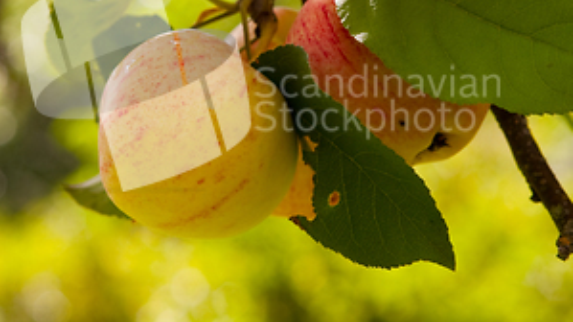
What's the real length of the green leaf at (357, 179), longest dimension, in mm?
It's 76 mm long.
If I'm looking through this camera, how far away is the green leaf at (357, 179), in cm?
Depth: 24.9 cm.
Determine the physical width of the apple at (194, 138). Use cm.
Something like 5.9 cm.
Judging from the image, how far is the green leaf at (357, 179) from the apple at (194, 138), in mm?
It's about 46 mm.
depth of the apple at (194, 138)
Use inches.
About 10.1 in.
